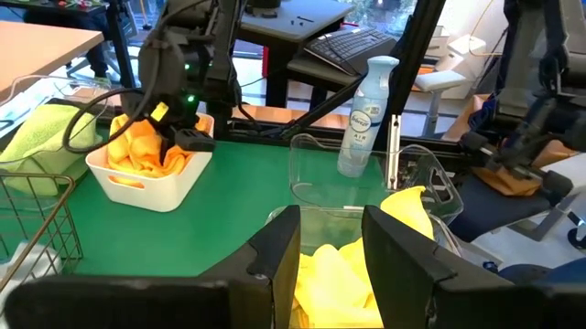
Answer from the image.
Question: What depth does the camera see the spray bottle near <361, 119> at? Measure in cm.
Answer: Maybe 52.2cm.

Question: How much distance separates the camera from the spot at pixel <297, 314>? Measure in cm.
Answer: 30.8cm, roughly.

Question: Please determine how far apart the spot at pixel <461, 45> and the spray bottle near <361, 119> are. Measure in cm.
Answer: Just about 310.0cm.

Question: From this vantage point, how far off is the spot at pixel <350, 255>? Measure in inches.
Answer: Roughly 12.4in.

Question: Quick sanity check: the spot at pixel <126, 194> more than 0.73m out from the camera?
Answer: No

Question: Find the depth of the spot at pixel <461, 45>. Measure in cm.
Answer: Maybe 295.1cm.

